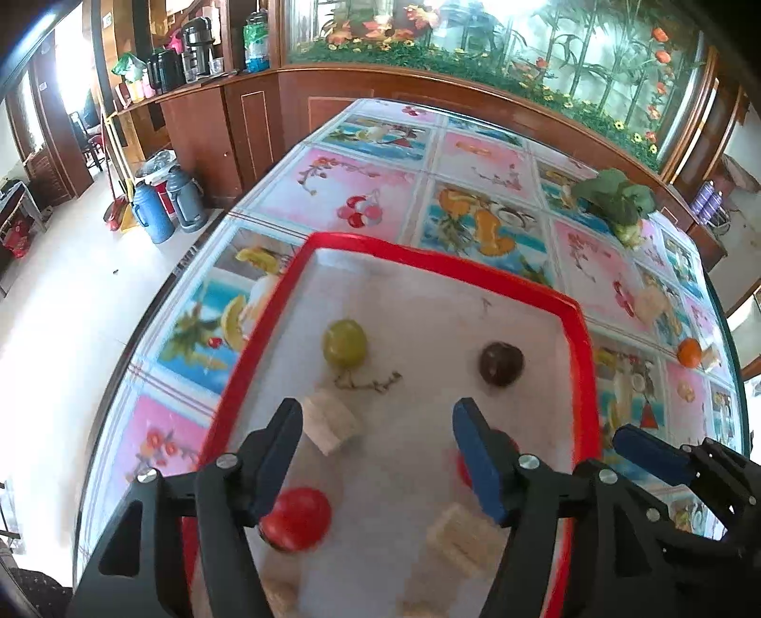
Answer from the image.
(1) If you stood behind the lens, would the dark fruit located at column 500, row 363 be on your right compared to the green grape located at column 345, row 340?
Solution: Yes.
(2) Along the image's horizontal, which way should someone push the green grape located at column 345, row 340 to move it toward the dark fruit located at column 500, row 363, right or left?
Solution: Right.
